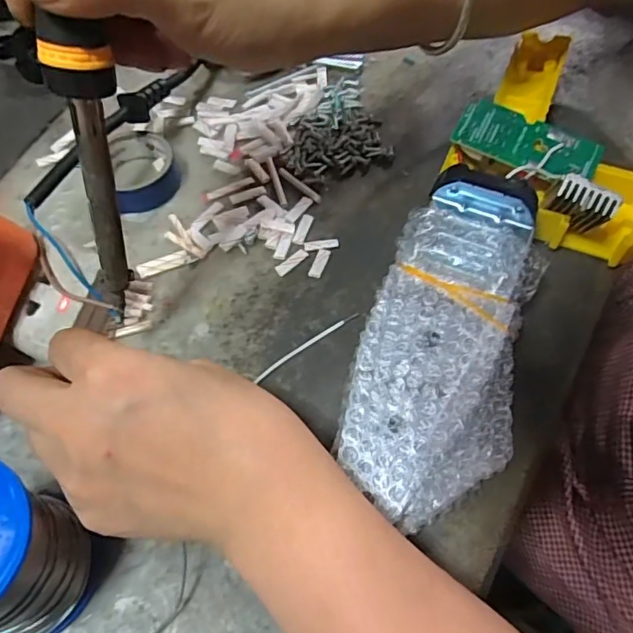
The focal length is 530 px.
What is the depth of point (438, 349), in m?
0.240
